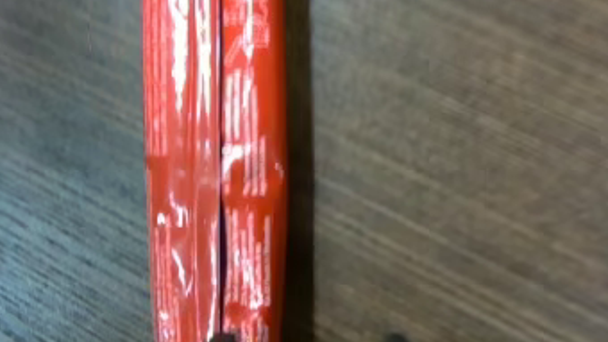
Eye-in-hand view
The camera sees pixel 567,167 at a depth of 10cm.
The vector from pixel 13,8 to pixel 197,171 has a length of 6cm.
Looking through the camera, pixel 13,8 is about 13cm away.
Measured from the camera, pixel 567,2 is 10cm away.
The distance from the camera to pixel 401,120 is 11cm.
The straight-line distance between pixel 401,120 and pixel 124,2 is 6cm.
The estimated depth of pixel 390,0 from the camera is 11cm.
The Euclidean distance from pixel 567,2 to pixel 390,0 measures 3cm.
